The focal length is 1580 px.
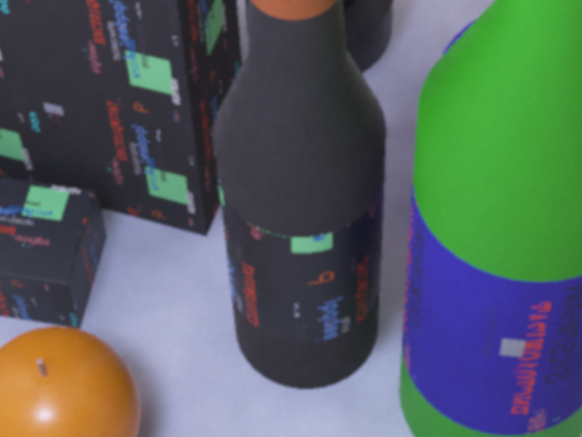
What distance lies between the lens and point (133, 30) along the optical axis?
58.4 cm

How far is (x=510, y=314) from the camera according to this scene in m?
0.519

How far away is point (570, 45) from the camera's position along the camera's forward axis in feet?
1.440

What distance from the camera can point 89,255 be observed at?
0.665 meters

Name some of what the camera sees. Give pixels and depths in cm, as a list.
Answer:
- bottle (535, 167): 46.2 cm

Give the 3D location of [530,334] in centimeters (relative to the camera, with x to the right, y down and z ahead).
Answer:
(7.9, 3.8, 52.9)

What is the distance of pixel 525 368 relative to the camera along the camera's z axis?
1.801 ft

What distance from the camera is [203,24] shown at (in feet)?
1.971

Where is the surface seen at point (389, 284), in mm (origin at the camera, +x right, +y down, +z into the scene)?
(42, 28, 676)

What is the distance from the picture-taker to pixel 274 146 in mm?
523

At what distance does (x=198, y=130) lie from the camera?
0.633 meters
